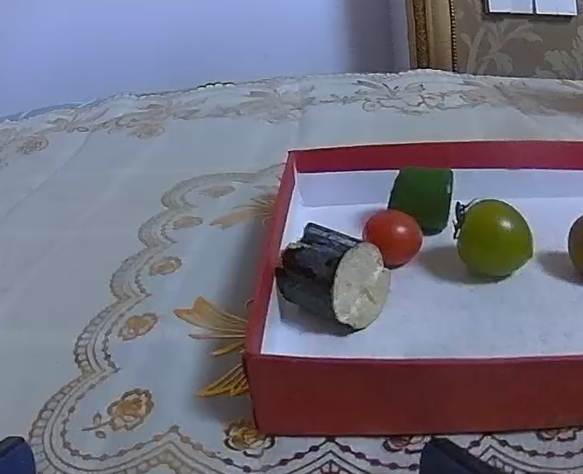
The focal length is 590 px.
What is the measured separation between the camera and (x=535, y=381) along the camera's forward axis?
0.162 m

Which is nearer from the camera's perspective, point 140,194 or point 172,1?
point 140,194

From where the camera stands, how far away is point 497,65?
2.944ft

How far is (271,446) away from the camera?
7.11 inches

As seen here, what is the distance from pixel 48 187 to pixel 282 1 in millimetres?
617

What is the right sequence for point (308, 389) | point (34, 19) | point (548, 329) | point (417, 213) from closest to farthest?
point (308, 389), point (548, 329), point (417, 213), point (34, 19)

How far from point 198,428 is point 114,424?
31mm

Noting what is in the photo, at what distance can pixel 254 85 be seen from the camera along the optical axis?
2.173 ft

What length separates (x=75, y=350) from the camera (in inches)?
9.32

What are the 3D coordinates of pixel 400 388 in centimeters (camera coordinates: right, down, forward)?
(3.3, 4.4, 16.8)

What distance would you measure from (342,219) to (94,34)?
29.44 inches

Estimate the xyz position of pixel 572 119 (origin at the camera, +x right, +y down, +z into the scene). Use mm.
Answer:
(252, -109, 476)

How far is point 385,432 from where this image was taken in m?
0.178

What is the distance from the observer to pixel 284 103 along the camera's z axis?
56.2cm

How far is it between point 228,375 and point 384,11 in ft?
2.830

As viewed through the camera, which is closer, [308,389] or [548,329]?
[308,389]

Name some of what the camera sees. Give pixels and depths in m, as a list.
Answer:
- tray [543, 389]: 0.164 m

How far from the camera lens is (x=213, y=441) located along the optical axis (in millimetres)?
183
